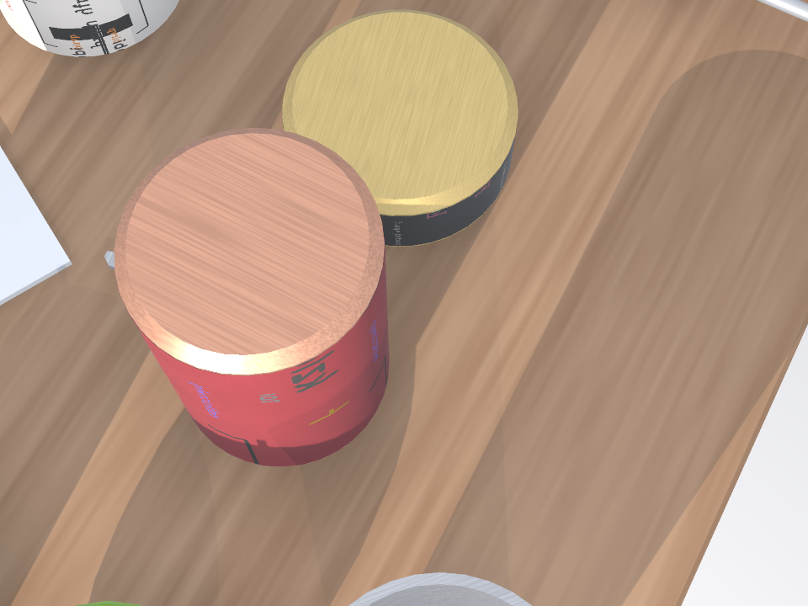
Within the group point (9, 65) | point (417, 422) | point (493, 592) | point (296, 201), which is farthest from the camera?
point (9, 65)

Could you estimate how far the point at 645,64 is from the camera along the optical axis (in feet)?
1.54

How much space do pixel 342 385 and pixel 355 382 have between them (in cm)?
1.0

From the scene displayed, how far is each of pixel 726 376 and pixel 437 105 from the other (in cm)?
14.1

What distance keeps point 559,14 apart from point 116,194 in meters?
0.19

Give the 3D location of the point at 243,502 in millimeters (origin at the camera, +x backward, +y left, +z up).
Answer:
(-406, 55, -68)

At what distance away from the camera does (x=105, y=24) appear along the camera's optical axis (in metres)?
0.45

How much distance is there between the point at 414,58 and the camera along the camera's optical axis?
430mm

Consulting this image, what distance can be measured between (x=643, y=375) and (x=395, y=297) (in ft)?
0.31

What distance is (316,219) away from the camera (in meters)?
0.32

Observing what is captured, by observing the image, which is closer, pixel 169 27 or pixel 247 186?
pixel 247 186

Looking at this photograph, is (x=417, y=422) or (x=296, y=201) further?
(x=417, y=422)

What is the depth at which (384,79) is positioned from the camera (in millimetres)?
427

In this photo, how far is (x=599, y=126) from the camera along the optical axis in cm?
46.0

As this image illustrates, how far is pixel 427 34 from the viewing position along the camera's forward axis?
434 millimetres

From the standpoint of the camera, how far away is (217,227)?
32.3 centimetres

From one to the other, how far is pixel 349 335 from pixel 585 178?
0.17m

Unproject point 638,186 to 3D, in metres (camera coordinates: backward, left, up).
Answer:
(-0.450, -0.089, 0.044)

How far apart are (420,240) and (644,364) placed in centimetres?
9.2

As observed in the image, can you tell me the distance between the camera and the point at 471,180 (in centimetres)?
41.3

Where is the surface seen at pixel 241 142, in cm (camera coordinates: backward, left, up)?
(-33.2, 4.5, 4.5)

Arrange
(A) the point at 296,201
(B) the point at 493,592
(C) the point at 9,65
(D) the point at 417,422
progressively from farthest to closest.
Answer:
(C) the point at 9,65 → (D) the point at 417,422 → (A) the point at 296,201 → (B) the point at 493,592
